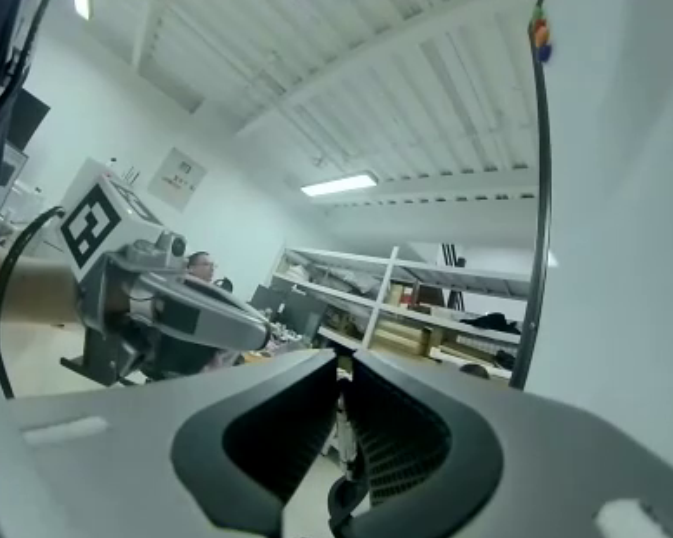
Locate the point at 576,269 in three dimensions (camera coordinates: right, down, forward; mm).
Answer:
(165, 7, 144)

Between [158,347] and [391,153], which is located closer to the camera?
[158,347]

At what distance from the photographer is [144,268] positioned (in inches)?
7.04

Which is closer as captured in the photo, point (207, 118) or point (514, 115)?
point (514, 115)

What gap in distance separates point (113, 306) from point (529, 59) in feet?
6.34

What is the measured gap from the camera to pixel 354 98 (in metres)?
1.86

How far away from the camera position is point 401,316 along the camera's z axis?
2108 mm

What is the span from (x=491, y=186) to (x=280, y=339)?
89.43 inches

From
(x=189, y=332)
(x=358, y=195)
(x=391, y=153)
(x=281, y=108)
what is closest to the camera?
(x=189, y=332)

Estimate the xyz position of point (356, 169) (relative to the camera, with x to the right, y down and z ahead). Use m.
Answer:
(0.233, -1.169, 2.928)

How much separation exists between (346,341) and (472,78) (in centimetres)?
219.3

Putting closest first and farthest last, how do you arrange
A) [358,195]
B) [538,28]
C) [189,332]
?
[189,332] < [538,28] < [358,195]

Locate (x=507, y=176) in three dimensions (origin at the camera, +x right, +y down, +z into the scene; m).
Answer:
(1.499, -0.771, 1.941)

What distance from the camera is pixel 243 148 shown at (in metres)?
2.93

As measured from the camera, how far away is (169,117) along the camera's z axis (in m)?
2.34

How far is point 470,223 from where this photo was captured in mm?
2569

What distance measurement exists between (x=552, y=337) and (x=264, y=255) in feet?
11.15

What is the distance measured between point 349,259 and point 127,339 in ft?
8.59

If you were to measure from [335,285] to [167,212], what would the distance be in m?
2.49

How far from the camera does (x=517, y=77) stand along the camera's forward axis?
3.704ft

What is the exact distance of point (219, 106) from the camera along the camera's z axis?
2.61 metres

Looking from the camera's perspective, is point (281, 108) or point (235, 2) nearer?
point (235, 2)

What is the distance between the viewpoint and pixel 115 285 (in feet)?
0.54
